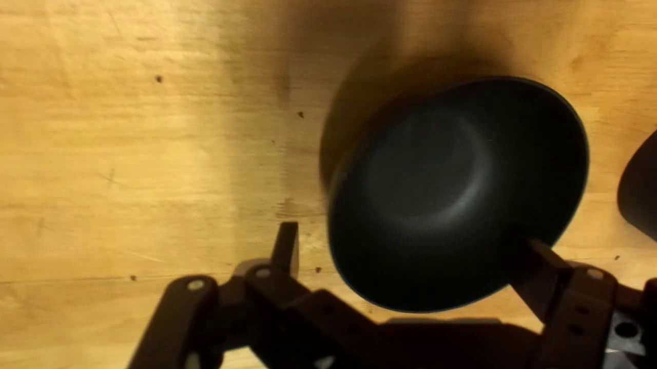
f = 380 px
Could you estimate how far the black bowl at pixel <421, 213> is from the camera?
~31.3 cm

